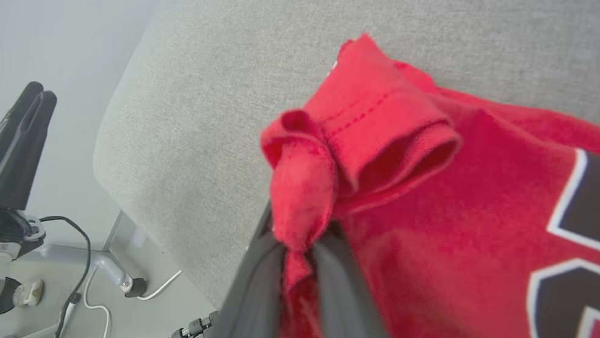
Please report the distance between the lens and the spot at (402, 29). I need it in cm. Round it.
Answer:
Roughly 21 cm
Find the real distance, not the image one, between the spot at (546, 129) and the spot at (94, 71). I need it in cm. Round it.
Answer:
Roughly 78 cm
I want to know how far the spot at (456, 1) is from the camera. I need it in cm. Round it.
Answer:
Roughly 19 cm
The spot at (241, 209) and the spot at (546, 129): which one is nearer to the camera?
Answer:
The spot at (546, 129)
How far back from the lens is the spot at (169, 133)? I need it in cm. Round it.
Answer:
Roughly 35 cm
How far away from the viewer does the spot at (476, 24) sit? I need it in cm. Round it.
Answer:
Roughly 18 cm
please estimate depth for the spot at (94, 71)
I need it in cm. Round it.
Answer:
Roughly 64 cm
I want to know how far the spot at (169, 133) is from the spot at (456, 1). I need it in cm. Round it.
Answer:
Roughly 31 cm
